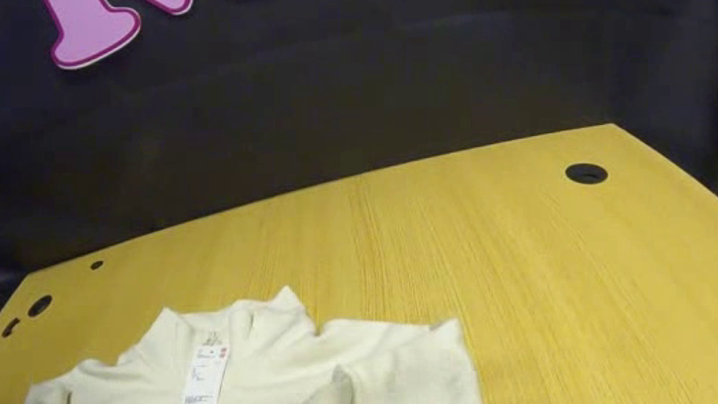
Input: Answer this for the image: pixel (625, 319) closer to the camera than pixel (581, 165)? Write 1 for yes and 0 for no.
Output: 1
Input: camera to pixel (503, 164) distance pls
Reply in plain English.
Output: I'd say 0.573 metres.
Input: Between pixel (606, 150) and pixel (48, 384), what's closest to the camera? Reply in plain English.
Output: Pixel (48, 384), by the look of it.
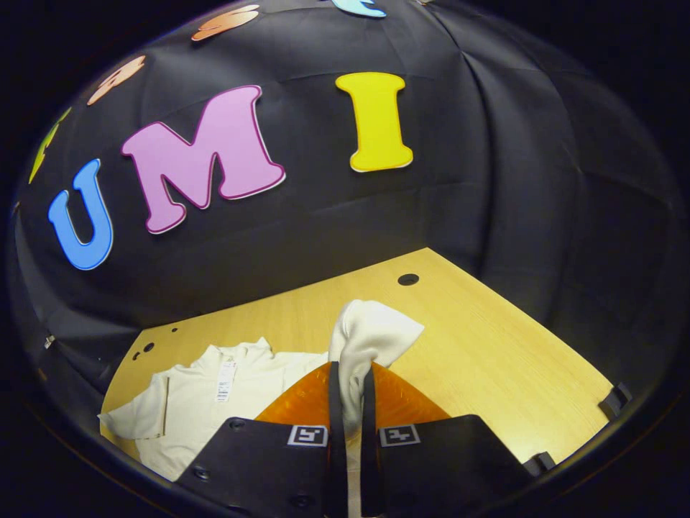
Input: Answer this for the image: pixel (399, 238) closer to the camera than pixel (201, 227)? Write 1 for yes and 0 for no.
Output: 0
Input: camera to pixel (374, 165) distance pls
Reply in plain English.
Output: I'd say 0.519 metres.
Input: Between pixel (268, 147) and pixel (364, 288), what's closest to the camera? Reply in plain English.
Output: Pixel (268, 147), by the look of it.
